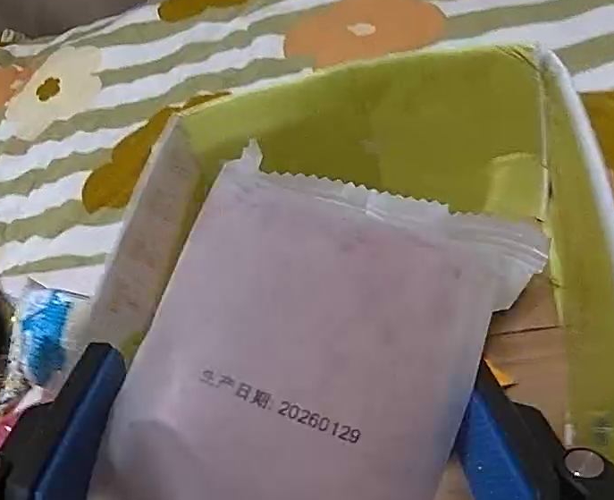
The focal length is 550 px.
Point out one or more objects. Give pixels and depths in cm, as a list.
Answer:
- green box (402, 112): 35.0 cm
- white packet (295, 407): 10.4 cm

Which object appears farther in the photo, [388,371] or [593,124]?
[593,124]

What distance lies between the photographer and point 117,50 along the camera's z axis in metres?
1.143

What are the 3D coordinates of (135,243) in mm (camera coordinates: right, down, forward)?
(-100, -3, 309)

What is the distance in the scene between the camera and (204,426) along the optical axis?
0.341ft

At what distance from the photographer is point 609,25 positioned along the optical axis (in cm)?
71.2

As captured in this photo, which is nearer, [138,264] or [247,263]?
[247,263]

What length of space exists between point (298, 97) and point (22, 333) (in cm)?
26.5

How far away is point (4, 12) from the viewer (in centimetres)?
148.0

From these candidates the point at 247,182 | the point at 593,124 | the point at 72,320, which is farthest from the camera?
the point at 593,124

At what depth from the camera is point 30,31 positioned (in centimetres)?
154.3

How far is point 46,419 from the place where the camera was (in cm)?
9.2

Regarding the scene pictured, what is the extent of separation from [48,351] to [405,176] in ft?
0.925

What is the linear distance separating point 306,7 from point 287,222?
1.007 metres

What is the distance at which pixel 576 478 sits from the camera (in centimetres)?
7.9

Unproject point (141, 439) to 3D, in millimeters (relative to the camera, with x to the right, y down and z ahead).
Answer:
(-34, 40, 105)

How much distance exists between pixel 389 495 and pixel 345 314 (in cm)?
3.9

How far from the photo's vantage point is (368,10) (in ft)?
3.079
